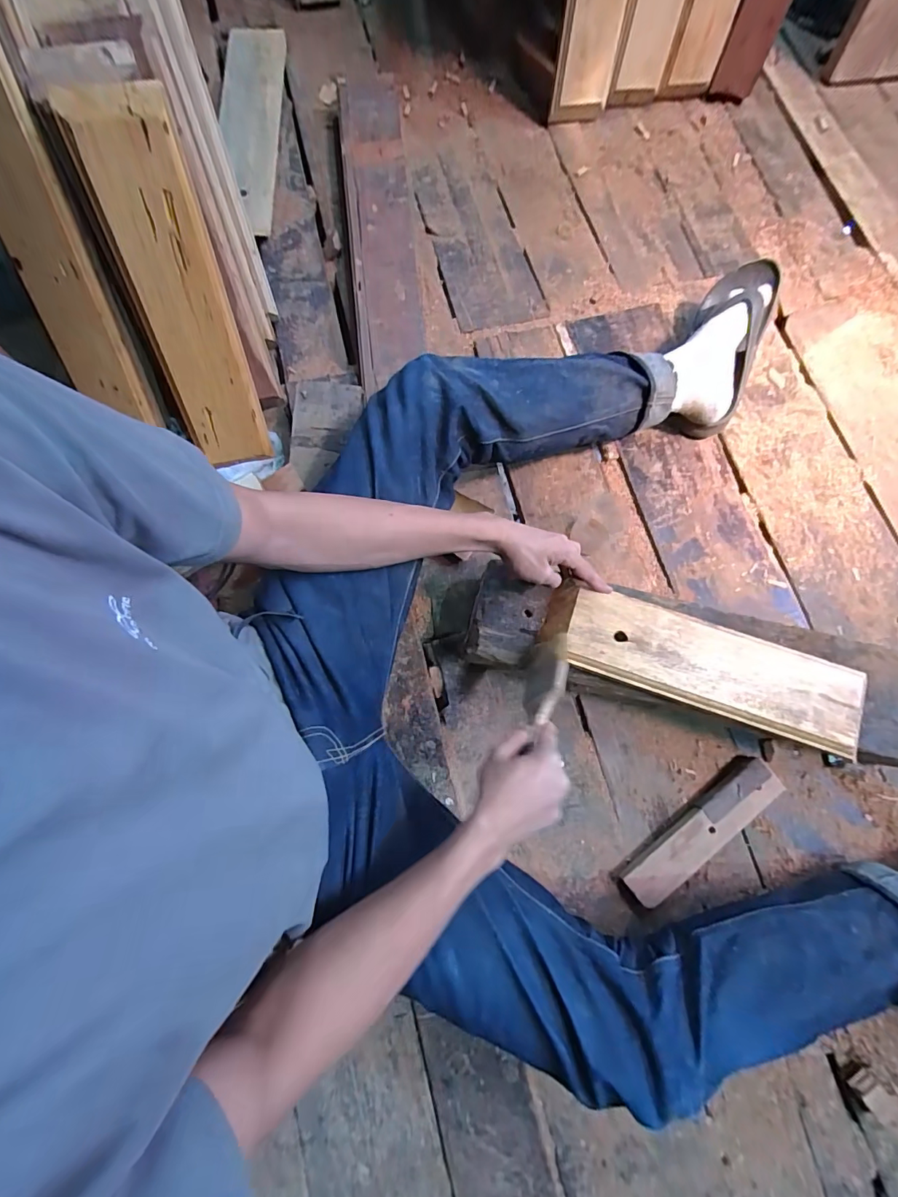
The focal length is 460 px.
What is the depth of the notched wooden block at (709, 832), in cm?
60.1
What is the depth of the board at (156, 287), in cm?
57.3
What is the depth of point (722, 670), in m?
0.542
